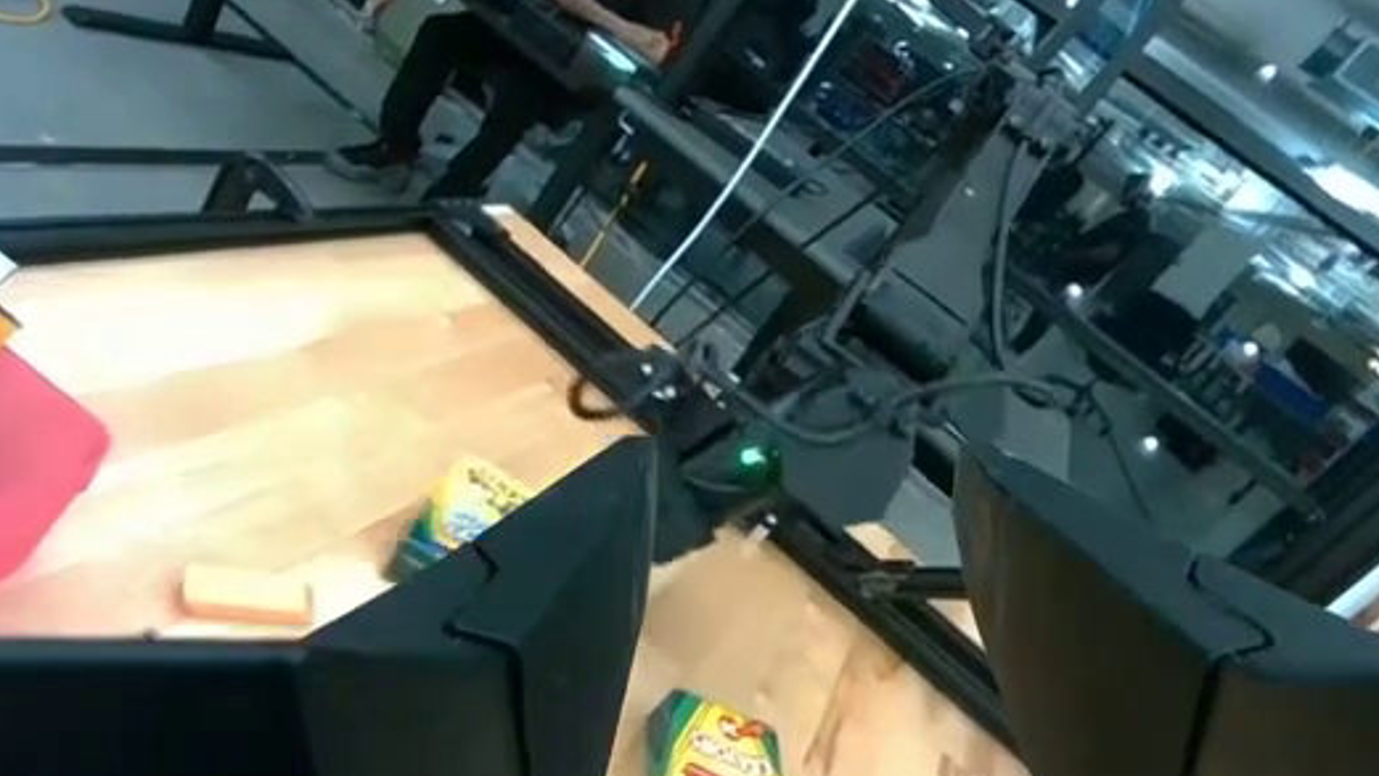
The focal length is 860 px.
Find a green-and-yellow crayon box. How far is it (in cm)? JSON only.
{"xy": [710, 745], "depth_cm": 46.8}
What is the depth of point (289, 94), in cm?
312.8
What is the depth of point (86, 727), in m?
0.036
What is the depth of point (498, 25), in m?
2.152
